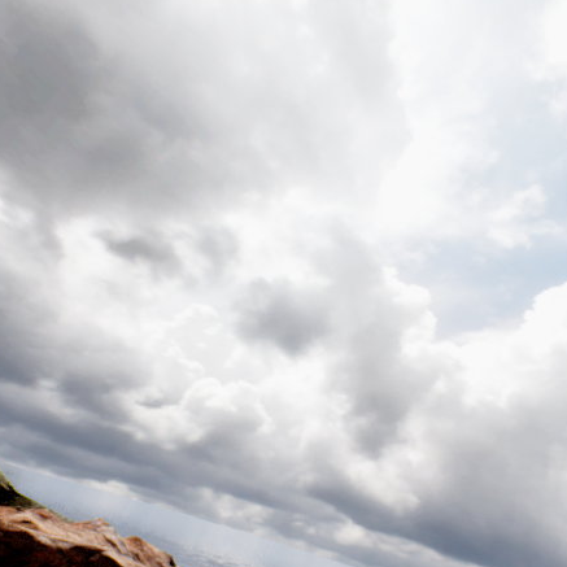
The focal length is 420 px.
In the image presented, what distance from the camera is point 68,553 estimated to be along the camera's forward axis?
2843 centimetres

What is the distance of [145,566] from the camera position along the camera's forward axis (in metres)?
40.5

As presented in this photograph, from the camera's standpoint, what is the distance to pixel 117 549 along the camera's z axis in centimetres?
3768

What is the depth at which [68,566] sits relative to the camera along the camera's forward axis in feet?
91.0

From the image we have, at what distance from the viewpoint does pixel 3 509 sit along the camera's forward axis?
33252 millimetres
